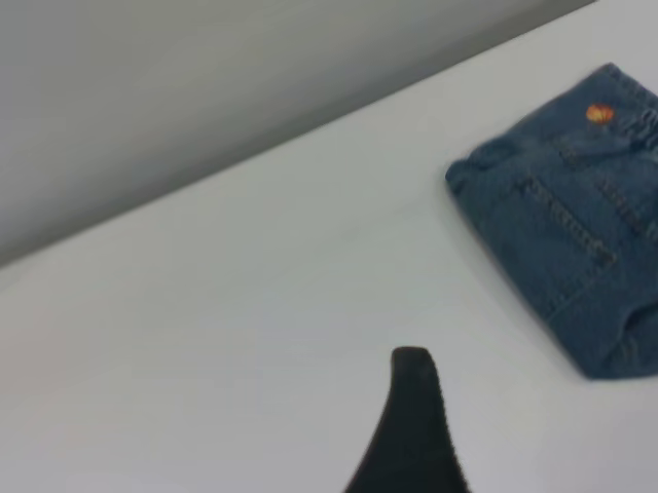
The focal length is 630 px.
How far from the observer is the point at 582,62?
0.721 meters

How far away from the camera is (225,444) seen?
60.0 centimetres

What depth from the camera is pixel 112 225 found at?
0.723 metres

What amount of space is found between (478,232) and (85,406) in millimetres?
432

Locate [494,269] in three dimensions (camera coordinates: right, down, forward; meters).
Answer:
(0.159, 0.016, 0.634)

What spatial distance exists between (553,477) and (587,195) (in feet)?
0.864

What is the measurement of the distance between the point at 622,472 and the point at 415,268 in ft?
0.848

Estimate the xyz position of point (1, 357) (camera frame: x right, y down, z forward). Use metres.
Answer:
(-0.353, 0.110, 0.672)

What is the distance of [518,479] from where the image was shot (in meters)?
0.553

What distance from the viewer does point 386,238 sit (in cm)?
66.4

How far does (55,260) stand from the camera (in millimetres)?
714

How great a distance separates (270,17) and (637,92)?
39.6 centimetres

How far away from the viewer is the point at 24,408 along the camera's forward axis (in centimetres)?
64.5

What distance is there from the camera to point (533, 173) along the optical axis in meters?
0.636

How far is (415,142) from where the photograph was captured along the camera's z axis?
71.1 centimetres

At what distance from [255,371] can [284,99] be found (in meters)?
0.338

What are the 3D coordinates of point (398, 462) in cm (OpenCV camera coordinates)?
(0.9, 2.9, 8.7)

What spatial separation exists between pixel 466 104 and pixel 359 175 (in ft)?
0.487
